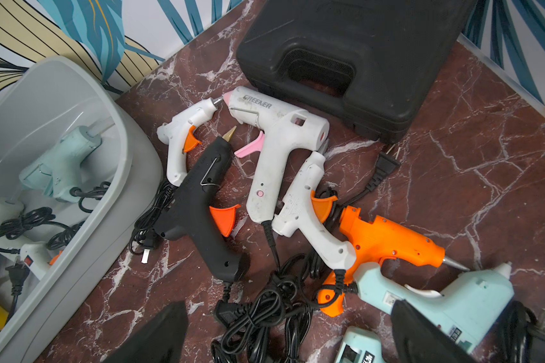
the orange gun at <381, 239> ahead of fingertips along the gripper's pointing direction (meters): 0.119
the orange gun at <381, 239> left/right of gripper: right
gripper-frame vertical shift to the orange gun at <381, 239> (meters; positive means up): -0.057
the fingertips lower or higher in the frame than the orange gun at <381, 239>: lower
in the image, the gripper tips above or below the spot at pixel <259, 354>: above
